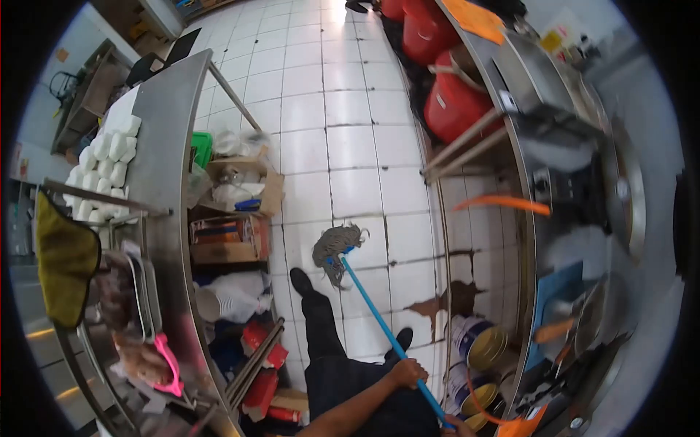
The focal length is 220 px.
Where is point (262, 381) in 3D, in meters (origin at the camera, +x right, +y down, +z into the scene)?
(-0.479, 0.872, 0.939)

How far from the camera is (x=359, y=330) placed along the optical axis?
4.235 ft

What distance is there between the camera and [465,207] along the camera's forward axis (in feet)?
4.49

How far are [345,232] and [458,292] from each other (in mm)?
870

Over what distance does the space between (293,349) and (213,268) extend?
2.397 feet

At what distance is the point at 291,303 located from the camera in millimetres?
1276

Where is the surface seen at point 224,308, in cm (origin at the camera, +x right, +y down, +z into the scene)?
(-45.5, 30.7, 68.0)

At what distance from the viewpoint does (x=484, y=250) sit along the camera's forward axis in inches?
53.28

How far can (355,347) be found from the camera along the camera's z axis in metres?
1.26

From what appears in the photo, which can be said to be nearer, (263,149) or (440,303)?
(263,149)

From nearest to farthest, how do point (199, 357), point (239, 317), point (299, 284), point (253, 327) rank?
point (199, 357)
point (239, 317)
point (253, 327)
point (299, 284)

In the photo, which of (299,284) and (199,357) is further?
(299,284)

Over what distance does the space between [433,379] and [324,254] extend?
4.083 feet

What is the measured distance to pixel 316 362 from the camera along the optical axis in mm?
658

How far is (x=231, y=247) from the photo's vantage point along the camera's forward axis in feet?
2.91

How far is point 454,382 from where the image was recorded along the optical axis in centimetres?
112.5

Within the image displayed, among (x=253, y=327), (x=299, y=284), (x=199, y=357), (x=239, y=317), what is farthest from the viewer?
(x=299, y=284)

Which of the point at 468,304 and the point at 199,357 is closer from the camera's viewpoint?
the point at 199,357

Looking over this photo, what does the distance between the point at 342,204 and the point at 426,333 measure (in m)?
1.01

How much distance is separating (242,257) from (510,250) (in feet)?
5.60

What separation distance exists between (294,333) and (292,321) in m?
0.08

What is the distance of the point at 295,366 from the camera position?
3.930 feet

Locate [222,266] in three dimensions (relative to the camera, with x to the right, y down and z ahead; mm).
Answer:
(-604, 202, 933)
